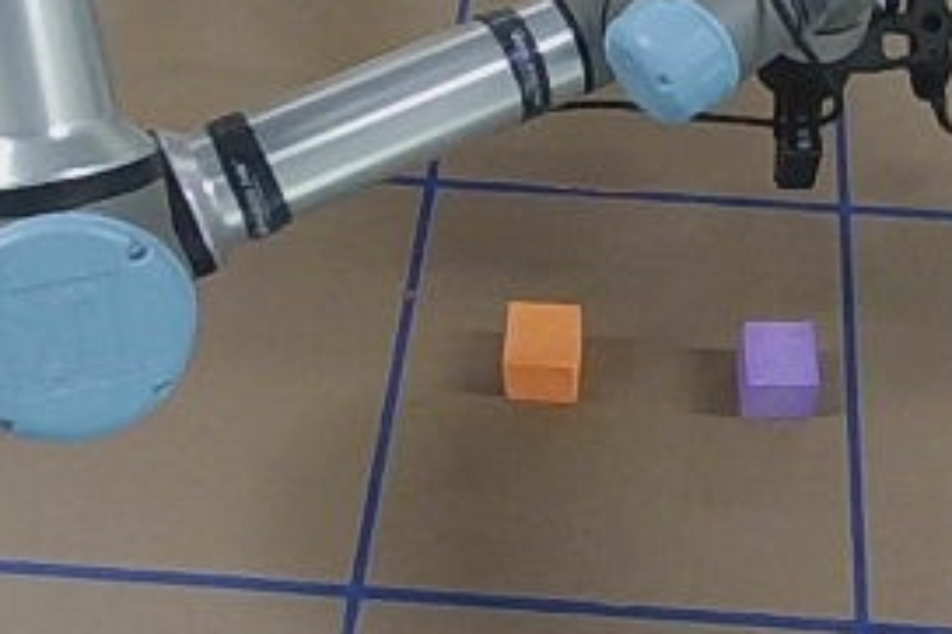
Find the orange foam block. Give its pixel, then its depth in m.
(544, 341), 1.076 m
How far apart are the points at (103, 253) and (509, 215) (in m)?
0.646
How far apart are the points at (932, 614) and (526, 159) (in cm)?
55.8
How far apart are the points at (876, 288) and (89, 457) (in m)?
0.701
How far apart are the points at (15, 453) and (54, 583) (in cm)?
12.6
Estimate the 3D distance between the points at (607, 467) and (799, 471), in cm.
16.1
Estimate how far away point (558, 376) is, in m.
1.082
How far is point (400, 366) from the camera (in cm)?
113.5
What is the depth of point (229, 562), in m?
1.032
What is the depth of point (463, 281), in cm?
118.3
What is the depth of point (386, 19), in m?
1.370
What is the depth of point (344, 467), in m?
1.081
